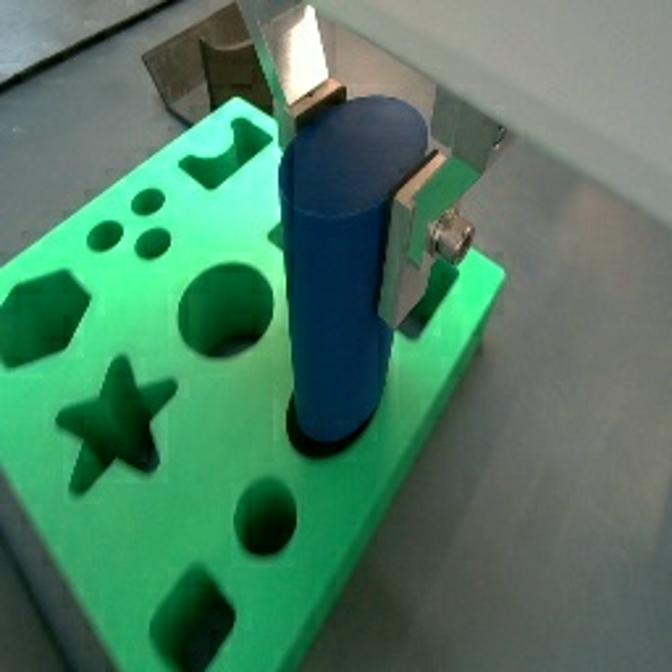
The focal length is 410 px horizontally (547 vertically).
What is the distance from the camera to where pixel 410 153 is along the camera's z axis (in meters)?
0.119

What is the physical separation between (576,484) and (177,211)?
0.267 metres

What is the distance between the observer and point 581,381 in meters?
0.262

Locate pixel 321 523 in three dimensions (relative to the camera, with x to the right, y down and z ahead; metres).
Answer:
(-0.003, 0.058, 0.171)

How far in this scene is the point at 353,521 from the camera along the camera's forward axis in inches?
6.76

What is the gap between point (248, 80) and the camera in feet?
1.188

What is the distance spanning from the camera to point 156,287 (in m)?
0.231

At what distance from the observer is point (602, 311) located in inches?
11.40

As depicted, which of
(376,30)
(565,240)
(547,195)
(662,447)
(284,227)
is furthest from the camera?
(547,195)

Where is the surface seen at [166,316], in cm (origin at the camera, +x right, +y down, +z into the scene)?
(-8.7, -0.9, 22.1)

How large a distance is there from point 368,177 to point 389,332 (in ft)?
0.169

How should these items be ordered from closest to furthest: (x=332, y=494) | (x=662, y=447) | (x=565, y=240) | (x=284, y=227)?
1. (x=284, y=227)
2. (x=332, y=494)
3. (x=662, y=447)
4. (x=565, y=240)

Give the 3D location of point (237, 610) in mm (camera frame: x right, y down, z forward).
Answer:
(-34, 78, 156)

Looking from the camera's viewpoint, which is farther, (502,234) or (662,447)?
(502,234)

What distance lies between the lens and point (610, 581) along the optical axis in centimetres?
20.7

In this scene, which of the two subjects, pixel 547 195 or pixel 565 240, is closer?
pixel 565 240

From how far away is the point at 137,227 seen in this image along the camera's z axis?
0.831 ft

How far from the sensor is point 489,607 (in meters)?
0.201

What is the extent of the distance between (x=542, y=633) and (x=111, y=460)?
229 millimetres

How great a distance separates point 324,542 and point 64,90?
45.0 centimetres

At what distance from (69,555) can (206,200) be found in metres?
0.169

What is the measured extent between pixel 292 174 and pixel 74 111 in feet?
1.298
